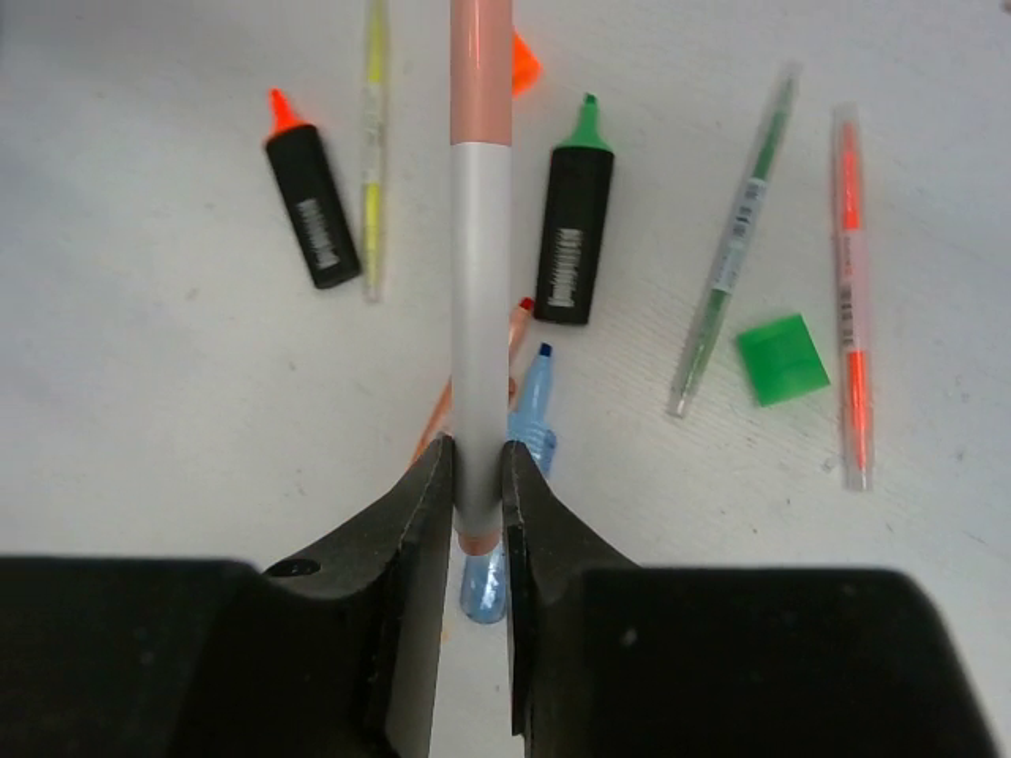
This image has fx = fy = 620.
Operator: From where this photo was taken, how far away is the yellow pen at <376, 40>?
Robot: 29 cm
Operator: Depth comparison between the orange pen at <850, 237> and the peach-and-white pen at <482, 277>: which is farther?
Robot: The orange pen
